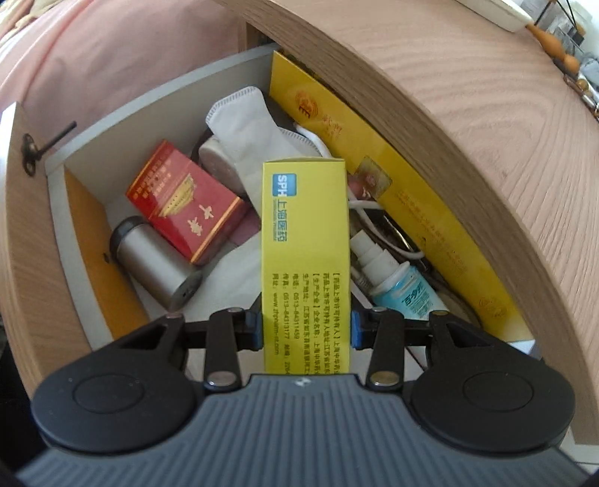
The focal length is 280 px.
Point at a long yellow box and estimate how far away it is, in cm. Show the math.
Position in the image: (304, 193)
Edge pixels: (261, 266), (349, 265)
Span in pixels = √((349 - 261)² + (266 - 265)²) = 88 px
Actual span ≈ 3.5 cm
Depth = focal length × actual span / span in pixels = 280 × 3.5 / 88 = 11.1 cm
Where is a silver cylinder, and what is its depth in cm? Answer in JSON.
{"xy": [171, 280], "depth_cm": 16.5}
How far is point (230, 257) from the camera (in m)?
0.20
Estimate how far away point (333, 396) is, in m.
0.05
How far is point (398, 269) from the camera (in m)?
0.17
